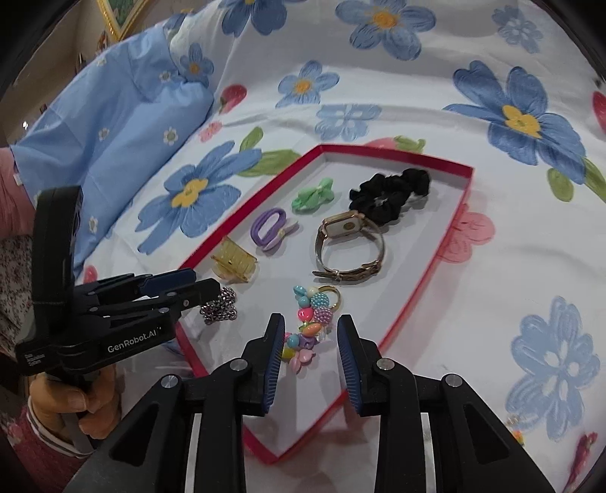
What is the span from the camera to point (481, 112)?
237mm

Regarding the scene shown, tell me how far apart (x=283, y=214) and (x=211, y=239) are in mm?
87

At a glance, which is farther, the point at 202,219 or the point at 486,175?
the point at 202,219

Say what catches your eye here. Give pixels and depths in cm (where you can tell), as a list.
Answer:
- colourful bead bracelet (309, 325)
- blue pillow (113, 113)
- green hair tie (312, 197)
- purple hair tie (267, 227)
- red-rimmed white tray (428, 273): 13.5 cm
- silver chain (222, 305)

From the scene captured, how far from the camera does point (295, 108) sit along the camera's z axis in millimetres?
377

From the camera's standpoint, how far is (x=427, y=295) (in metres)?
0.15

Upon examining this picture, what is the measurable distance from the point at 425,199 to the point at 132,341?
0.852 ft

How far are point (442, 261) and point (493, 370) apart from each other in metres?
0.09

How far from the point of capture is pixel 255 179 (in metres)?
0.33

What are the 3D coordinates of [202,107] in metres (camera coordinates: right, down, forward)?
(-0.310, -0.448, 0.523)

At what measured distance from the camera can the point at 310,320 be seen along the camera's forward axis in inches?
6.46

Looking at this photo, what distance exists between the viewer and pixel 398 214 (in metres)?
0.20

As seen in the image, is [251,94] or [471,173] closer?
[471,173]

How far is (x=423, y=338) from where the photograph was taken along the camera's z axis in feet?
0.44

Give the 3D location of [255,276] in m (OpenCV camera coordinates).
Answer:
(-0.050, 0.015, 0.219)

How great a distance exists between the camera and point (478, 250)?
0.505 ft

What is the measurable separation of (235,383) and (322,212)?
0.20 m

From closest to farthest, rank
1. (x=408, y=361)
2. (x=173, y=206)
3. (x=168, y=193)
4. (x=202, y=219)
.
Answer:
(x=408, y=361) → (x=202, y=219) → (x=173, y=206) → (x=168, y=193)
